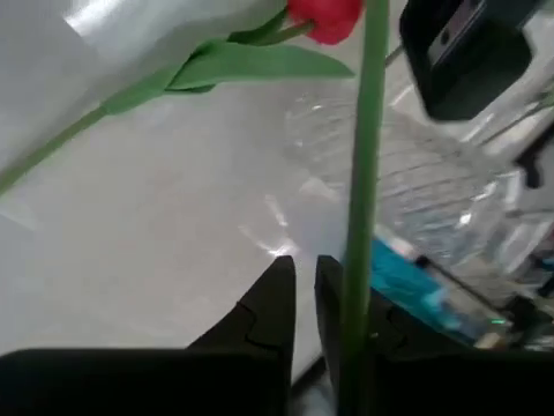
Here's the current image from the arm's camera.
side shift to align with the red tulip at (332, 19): 0.7 in to the right.
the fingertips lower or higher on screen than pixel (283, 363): Higher.
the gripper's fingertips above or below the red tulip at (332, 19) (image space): Below.
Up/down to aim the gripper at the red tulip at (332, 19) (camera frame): Up.
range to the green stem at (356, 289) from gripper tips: 1.4 in.
